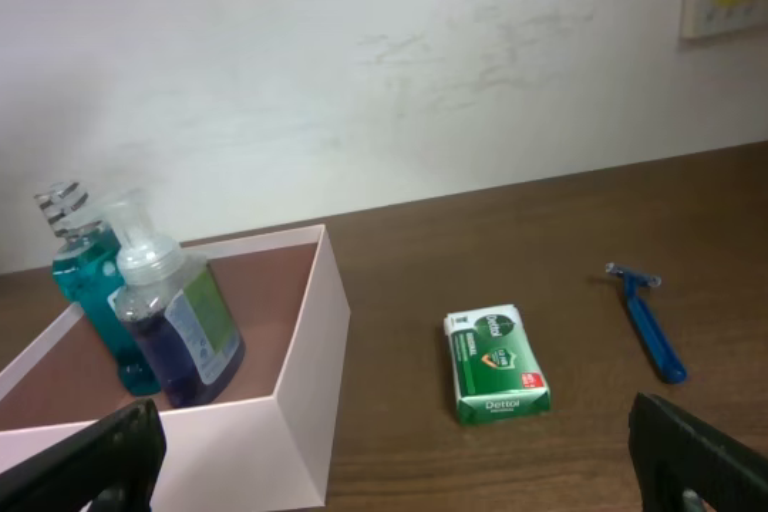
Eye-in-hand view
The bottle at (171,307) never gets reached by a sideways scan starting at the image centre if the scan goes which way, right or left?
Right.
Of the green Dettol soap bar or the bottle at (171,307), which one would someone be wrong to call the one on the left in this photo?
The green Dettol soap bar.
